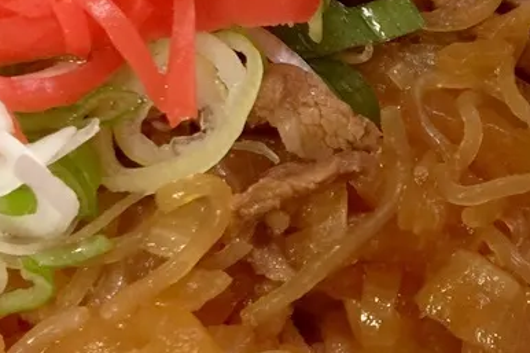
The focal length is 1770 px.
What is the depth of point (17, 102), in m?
0.240
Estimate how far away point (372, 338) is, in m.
0.258
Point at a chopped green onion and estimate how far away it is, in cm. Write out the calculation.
Position in the image: (354, 26)
Edges: (284, 41), (419, 11)
Span in the image = sqrt((419 - 284)^2 + (41 - 11)^2) = 138 px
Actual span: about 2.1 cm
Distance from the camera = focal length * actual span / span in the image = 1770 * 2.1 / 138 = 26.9 cm
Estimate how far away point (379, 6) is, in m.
0.268
